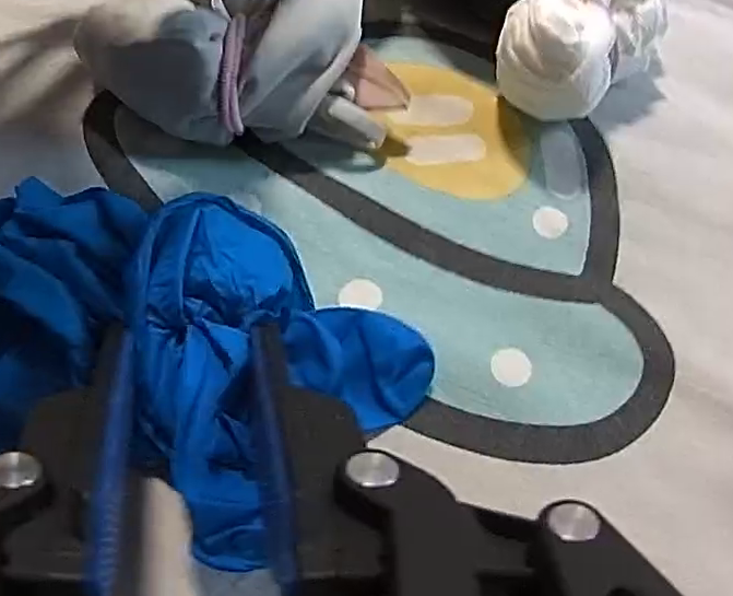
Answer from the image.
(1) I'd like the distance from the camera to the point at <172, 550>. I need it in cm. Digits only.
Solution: 12
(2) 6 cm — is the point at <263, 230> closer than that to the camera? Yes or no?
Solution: No.
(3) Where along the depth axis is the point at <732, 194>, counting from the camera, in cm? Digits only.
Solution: 18
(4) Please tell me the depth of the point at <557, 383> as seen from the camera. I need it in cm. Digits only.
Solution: 15
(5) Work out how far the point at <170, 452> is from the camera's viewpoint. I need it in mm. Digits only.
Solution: 116
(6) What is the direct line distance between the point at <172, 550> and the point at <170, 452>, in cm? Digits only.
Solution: 2
